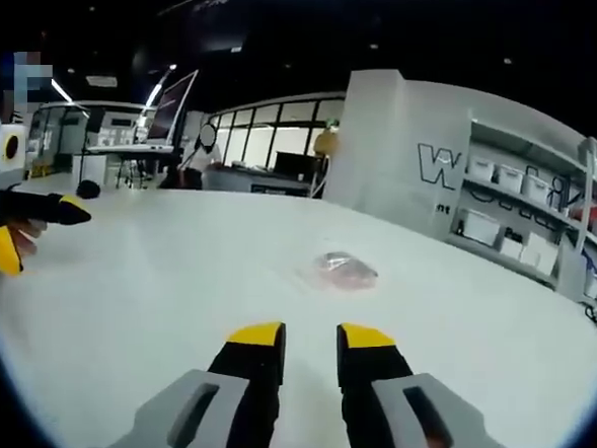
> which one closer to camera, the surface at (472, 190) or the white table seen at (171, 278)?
Going with the white table seen at (171, 278).
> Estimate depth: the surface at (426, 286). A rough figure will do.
Estimated at 30 centimetres.
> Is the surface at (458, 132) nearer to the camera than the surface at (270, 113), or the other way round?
The nearer one is the surface at (458, 132).
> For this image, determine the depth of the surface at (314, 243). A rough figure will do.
Looks like 40 centimetres.
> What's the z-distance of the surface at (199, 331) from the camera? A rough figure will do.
14 centimetres from the camera.
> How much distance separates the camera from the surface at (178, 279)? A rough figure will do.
Depth: 19 centimetres.
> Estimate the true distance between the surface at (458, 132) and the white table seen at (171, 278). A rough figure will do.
About 299 centimetres.
